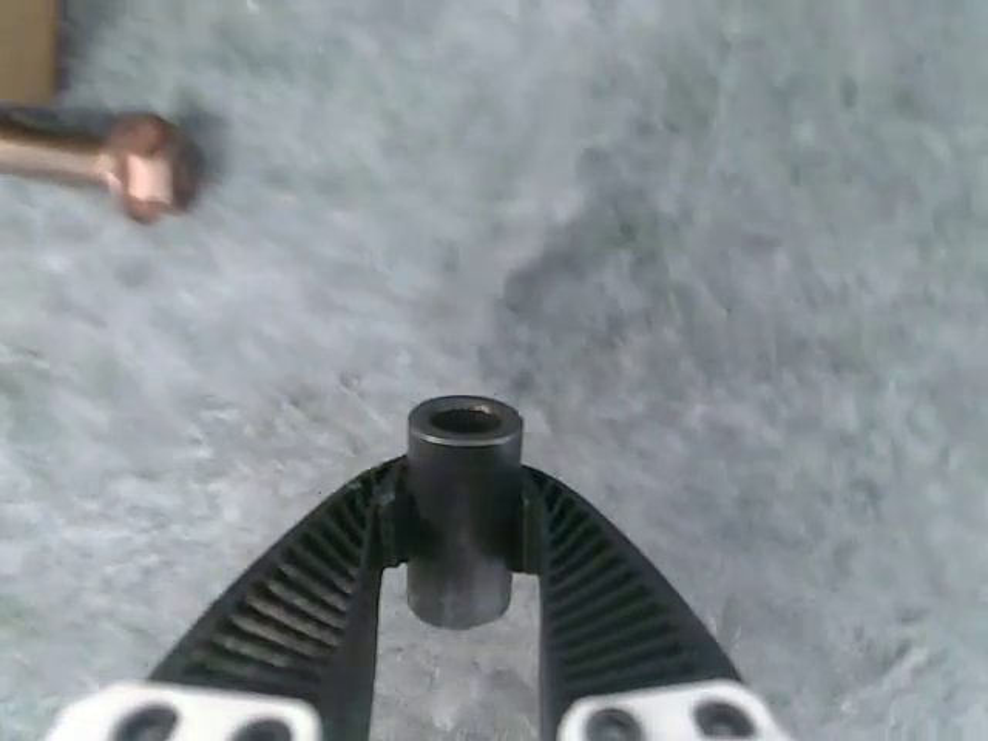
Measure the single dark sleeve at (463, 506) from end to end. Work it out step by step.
Physical size ≈ 3.9 cm
Opposite edges: (463, 395), (463, 629)
Apparent size = 629 - 395 = 234 px
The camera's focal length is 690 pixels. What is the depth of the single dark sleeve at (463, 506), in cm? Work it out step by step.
Distance = focal length · physical size / apparent size = 690 · 3.9 / 234 = 11.5 cm
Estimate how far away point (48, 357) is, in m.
0.15
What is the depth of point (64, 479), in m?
0.15
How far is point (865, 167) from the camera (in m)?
0.14
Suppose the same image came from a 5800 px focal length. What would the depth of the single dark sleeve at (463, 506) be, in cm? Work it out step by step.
Distance = focal length · physical size / apparent size = 5800 · 3.9 / 234 = 96.7 cm
